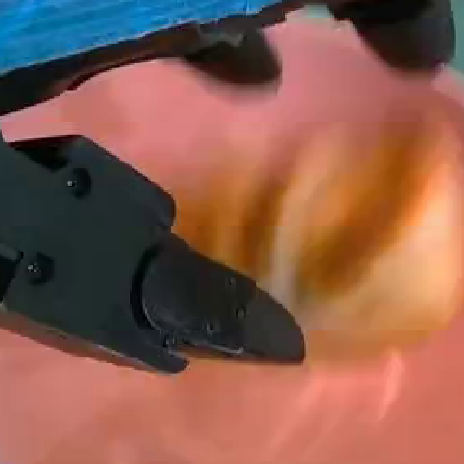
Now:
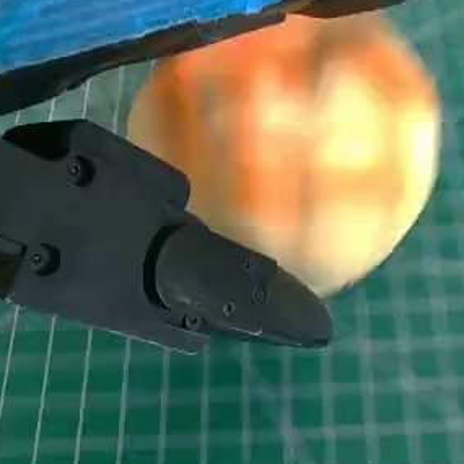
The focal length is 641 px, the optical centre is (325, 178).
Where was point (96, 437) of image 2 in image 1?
out of view
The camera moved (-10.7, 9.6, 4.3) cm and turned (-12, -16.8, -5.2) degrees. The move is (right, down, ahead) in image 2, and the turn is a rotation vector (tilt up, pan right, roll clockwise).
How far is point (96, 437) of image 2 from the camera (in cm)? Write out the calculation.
Same point in image 1: out of view, so can't triangulate
Depth by eye ≈ 14.6 cm
